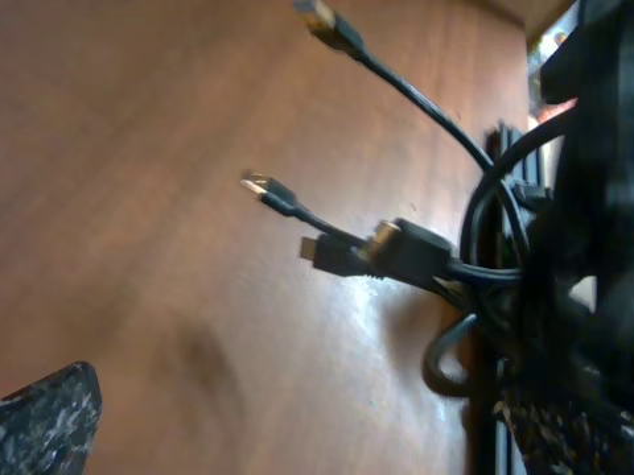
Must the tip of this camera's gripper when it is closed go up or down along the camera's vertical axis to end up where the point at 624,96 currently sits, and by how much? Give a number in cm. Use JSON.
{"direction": "up", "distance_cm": 7.0}

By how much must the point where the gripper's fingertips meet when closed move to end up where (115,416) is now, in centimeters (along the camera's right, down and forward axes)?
(-11.4, 6.9, 14.8)

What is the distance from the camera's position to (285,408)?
0.279 metres

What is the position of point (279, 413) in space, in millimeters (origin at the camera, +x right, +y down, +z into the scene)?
(-24, 114, 277)

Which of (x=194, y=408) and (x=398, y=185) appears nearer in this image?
(x=194, y=408)

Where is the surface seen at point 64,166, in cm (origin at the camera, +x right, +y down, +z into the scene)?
(-18.2, -5.1, 30.7)

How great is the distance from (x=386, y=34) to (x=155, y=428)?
20.26 inches

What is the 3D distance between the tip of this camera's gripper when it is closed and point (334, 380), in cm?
21.6

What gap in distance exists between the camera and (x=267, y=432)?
268 millimetres

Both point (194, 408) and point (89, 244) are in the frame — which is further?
point (89, 244)

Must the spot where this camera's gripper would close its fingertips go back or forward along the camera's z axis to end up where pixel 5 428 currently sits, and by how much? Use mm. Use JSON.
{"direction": "back", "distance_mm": 31}

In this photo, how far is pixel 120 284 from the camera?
281 millimetres

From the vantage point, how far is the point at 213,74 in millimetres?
406

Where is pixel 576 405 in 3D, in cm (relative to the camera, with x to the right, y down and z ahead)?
(4.7, 3.0, 7.7)

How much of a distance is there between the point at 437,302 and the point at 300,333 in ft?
0.424

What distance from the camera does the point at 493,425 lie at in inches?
12.32

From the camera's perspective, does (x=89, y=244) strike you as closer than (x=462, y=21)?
Yes

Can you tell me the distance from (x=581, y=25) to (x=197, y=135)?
0.996 feet

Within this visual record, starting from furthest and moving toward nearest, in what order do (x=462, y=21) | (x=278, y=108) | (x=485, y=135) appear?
(x=462, y=21) > (x=485, y=135) > (x=278, y=108)

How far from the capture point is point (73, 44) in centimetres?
36.4

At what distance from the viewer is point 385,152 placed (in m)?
0.438

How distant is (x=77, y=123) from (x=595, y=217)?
1.131ft

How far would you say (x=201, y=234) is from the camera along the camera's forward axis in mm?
319

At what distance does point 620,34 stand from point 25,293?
0.307m

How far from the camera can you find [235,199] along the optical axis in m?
0.346

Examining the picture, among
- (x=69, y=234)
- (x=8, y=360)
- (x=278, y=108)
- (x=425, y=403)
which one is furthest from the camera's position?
(x=278, y=108)

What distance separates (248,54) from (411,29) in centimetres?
26.5
